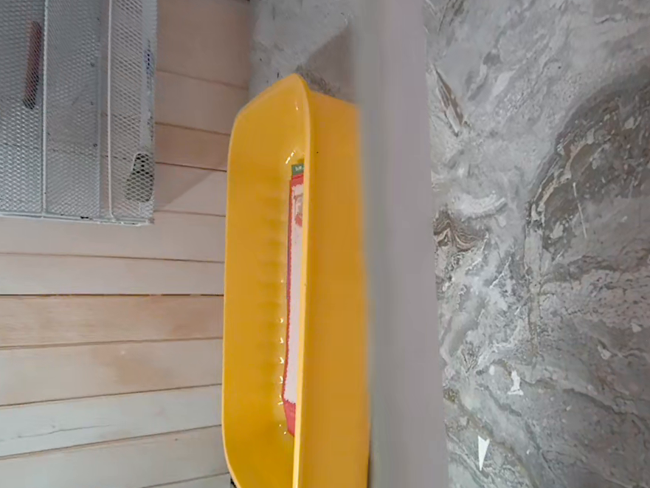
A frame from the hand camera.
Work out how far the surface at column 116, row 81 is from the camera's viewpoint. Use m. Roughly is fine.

~0.72 m

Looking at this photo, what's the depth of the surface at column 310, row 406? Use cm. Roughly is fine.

~35 cm

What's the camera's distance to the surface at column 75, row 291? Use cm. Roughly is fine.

~76 cm

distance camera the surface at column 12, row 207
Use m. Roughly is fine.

~0.68 m

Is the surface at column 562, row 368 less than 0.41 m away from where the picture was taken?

Yes

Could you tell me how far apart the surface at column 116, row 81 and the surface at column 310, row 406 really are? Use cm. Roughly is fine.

~53 cm

